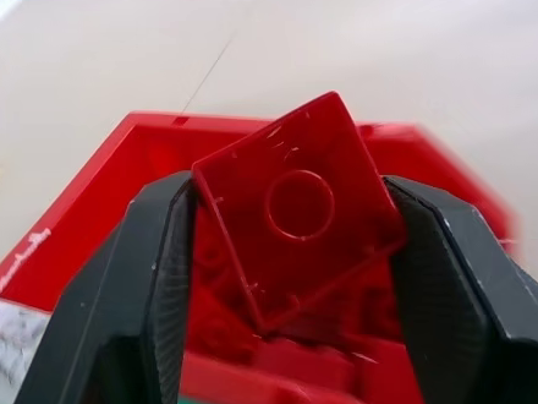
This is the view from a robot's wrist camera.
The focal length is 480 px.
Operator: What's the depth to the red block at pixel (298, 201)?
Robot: 93 mm
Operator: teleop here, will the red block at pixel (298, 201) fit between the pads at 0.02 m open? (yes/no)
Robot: no
